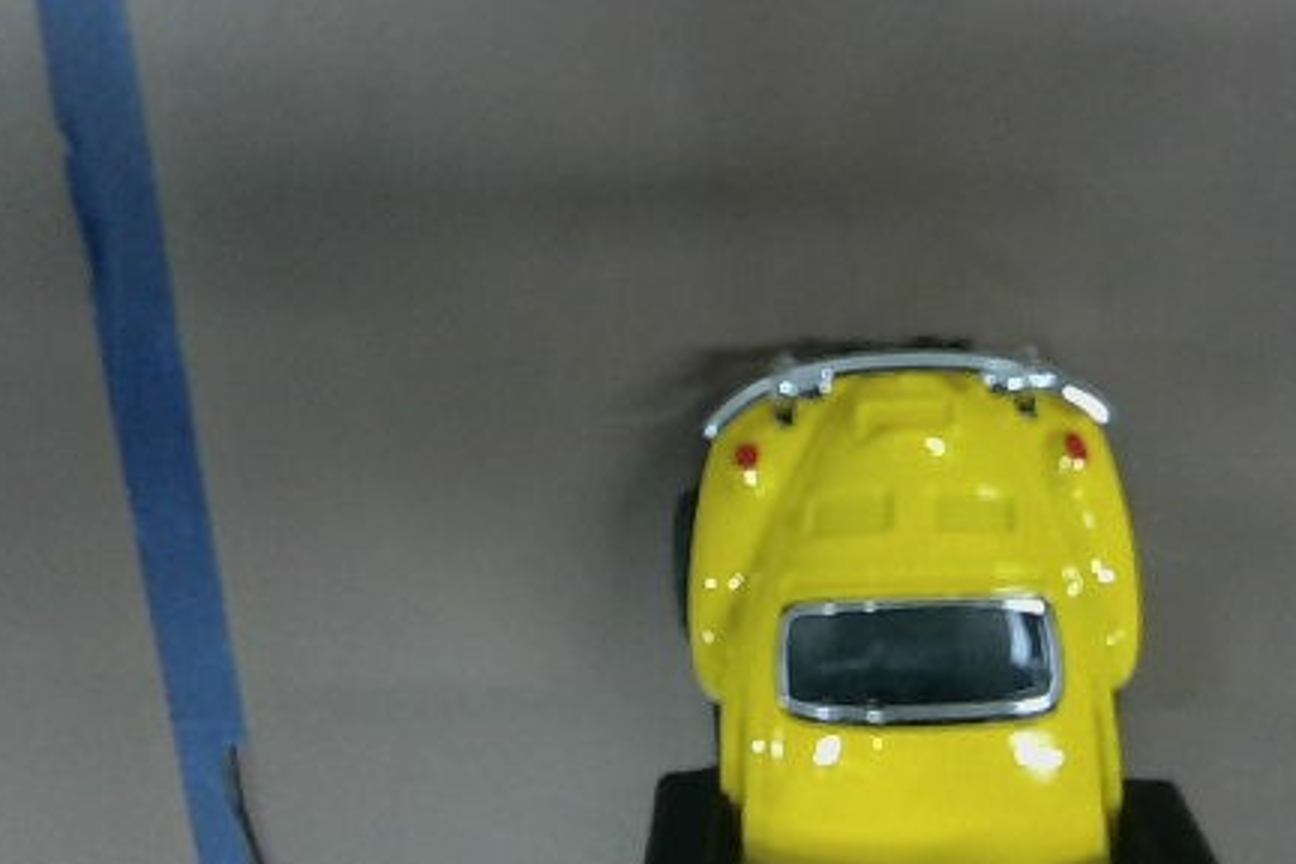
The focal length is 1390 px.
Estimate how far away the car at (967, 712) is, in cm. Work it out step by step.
Real span ≈ 4.0 cm
Edges: (718, 712), (1114, 712)
Span in pixels = 1114 − 718 = 396 px
Depth = focal length × real span ÷ span in pixels = 1390 × 4.0 ÷ 396 = 14.0 cm
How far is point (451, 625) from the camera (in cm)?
17.3
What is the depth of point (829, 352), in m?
0.155
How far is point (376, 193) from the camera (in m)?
0.155
